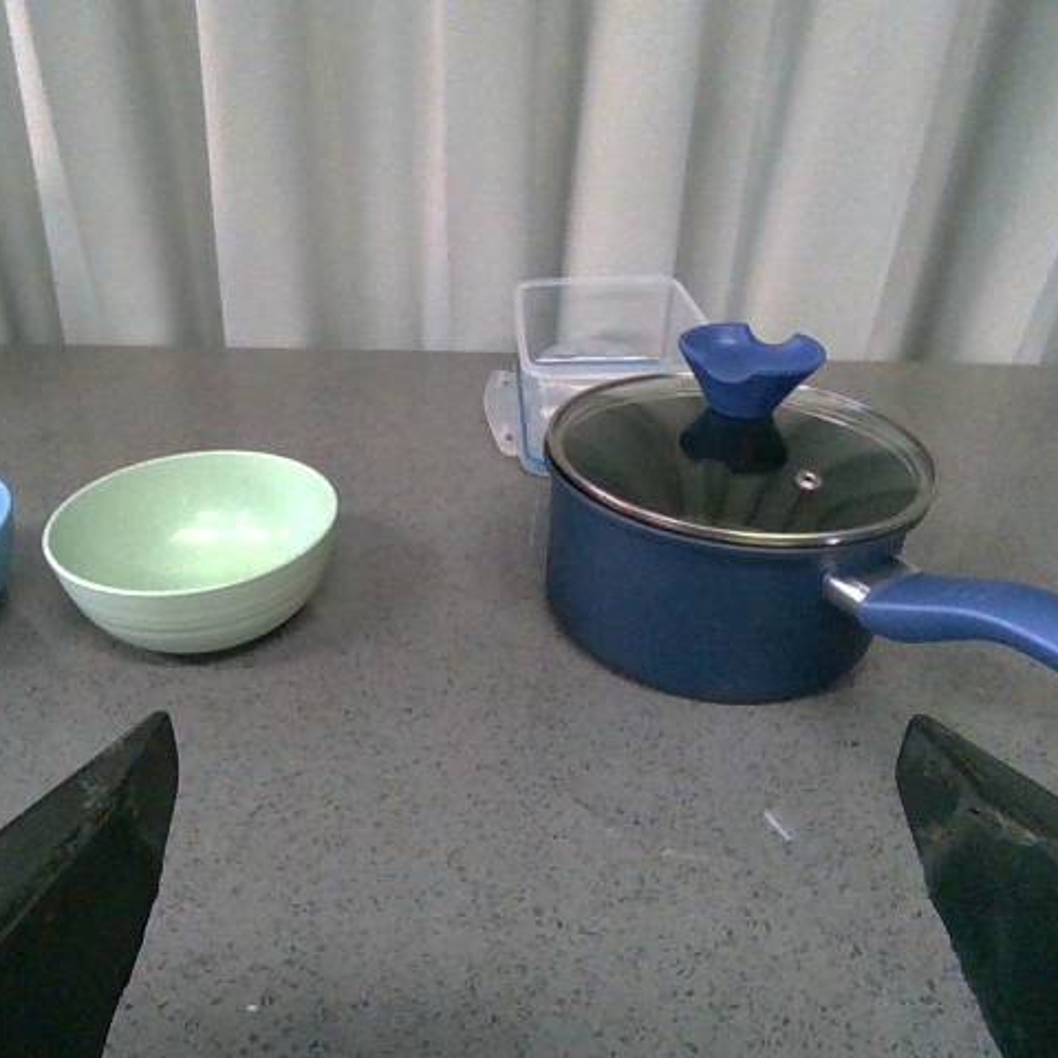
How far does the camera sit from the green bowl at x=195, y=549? About 46.7 cm.
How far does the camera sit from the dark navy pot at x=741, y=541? About 32.7 cm.
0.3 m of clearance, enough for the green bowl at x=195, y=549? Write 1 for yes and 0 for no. 1
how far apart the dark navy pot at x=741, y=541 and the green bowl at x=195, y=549 About 28.1 cm.
